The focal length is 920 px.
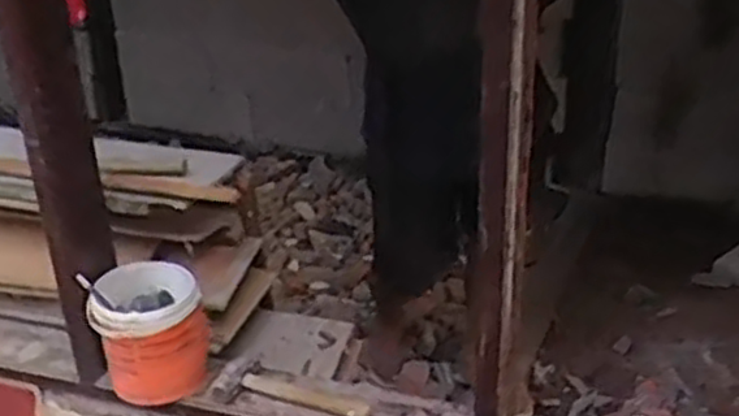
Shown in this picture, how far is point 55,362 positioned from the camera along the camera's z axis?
1760mm

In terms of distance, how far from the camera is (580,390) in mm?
2440

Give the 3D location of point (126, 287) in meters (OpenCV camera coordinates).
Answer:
(-0.446, 0.147, 1.696)

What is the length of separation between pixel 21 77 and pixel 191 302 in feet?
1.546

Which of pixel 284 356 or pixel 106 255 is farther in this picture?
pixel 284 356

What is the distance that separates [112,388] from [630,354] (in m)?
1.518

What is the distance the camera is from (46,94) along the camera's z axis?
1.456m

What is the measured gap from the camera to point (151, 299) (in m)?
1.706

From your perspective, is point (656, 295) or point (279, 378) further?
point (656, 295)

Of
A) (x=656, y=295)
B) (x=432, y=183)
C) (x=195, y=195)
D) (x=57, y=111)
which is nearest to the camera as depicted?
(x=57, y=111)

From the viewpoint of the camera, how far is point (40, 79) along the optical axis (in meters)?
1.447

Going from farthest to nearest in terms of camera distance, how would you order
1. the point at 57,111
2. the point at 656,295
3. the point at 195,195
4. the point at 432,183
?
the point at 656,295, the point at 432,183, the point at 195,195, the point at 57,111

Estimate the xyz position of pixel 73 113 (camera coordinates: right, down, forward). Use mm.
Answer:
(-493, -157, 1545)

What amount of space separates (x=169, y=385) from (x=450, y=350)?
46.75 inches

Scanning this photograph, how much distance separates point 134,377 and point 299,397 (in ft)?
0.967

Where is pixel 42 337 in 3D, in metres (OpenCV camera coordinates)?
(-0.650, 0.257, 1.834)

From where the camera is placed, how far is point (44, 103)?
4.787 ft

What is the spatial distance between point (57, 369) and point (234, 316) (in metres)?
0.352

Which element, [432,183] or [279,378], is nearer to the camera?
[279,378]

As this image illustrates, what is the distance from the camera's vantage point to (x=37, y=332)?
1848 millimetres

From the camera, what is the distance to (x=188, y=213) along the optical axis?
68.34 inches

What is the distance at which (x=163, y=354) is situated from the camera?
159.1 cm

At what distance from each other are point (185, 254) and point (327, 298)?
41.95 inches
